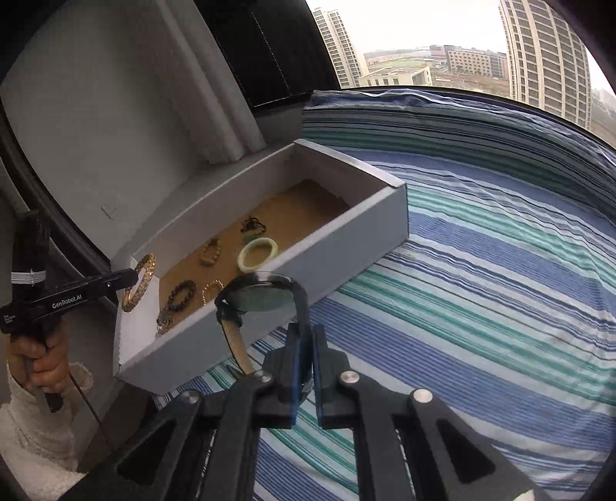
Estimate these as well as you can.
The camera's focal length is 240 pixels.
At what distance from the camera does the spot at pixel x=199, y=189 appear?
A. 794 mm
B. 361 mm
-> A
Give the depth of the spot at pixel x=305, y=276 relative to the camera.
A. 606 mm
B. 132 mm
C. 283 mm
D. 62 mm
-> C
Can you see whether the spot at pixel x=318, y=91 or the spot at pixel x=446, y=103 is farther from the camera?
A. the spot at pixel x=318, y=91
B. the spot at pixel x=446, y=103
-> A
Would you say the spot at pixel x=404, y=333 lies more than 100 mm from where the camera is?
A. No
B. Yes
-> B
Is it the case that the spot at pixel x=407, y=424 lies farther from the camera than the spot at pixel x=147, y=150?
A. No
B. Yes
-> A
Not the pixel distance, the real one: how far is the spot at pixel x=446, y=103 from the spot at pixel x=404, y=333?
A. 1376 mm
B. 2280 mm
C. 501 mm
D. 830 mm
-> C
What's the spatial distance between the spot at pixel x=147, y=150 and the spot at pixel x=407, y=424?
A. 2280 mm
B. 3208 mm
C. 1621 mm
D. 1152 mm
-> D
